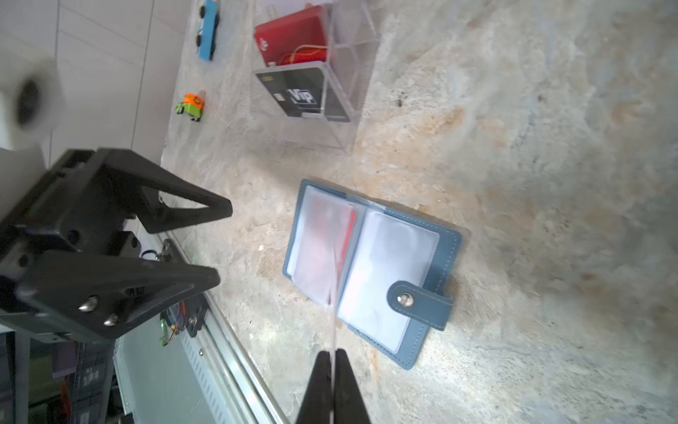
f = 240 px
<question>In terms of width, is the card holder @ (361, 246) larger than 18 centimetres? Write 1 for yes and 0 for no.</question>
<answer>0</answer>
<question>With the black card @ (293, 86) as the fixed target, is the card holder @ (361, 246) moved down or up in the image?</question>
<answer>up</answer>
